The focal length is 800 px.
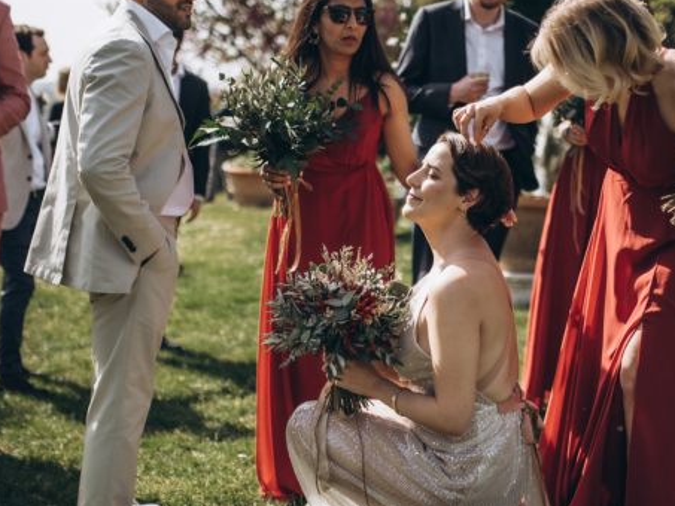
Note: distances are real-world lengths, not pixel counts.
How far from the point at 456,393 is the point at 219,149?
63.4 ft

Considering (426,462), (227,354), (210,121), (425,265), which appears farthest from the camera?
(227,354)

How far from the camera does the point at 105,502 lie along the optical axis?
3.41m

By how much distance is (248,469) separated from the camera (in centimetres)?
468

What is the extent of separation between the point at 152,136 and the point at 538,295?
2611 mm

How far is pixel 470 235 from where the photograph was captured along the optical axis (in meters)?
3.29

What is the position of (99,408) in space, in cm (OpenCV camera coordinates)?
(-101, 66, 342)

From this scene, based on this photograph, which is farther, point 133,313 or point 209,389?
point 209,389

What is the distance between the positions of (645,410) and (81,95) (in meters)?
2.69

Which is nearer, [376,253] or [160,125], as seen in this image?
[160,125]

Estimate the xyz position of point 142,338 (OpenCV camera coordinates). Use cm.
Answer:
(-82, 36, 341)

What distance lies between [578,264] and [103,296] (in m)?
2.86

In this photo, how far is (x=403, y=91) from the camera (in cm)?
444

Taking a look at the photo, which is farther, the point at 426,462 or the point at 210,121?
the point at 210,121

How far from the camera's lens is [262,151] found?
3.95 meters

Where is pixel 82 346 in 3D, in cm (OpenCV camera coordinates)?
(-238, 87, 757)

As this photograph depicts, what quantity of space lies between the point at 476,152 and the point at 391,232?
1282 millimetres

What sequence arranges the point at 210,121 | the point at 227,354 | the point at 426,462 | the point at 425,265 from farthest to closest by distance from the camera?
1. the point at 227,354
2. the point at 425,265
3. the point at 210,121
4. the point at 426,462

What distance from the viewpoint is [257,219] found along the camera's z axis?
52.0 feet

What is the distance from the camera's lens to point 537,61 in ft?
11.4

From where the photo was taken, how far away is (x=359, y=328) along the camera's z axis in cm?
313

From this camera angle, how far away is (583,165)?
193 inches

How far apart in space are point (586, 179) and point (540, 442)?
1.79 metres
